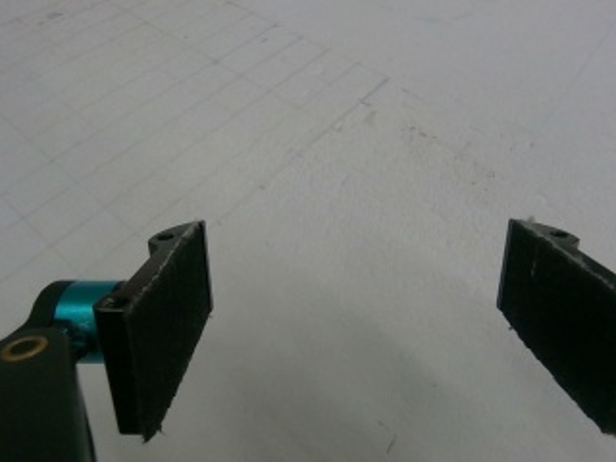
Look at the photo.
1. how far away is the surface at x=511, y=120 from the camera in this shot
8 in
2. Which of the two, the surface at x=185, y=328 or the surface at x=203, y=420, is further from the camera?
the surface at x=203, y=420
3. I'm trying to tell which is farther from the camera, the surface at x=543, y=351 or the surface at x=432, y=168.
the surface at x=432, y=168
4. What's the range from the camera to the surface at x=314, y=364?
5 in
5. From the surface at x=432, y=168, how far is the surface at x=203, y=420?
5 in
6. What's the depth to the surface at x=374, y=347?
5 in
